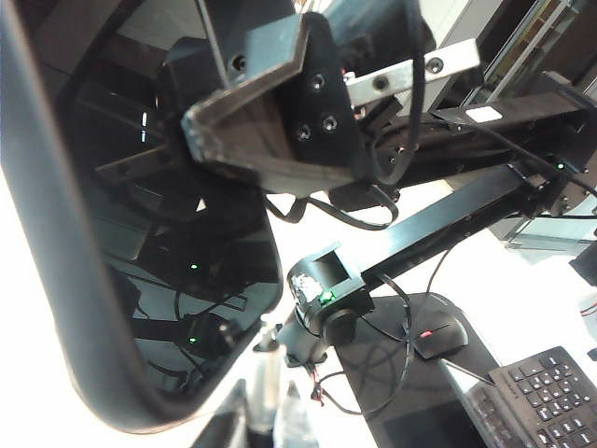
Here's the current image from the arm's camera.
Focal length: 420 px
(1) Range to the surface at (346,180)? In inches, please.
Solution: 6.2 in
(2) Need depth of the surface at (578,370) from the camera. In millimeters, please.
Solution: 562 mm
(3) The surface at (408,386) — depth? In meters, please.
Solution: 0.498 m
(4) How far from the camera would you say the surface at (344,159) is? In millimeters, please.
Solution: 157 mm
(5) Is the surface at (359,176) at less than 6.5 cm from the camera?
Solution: No
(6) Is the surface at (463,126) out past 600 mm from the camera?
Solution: No
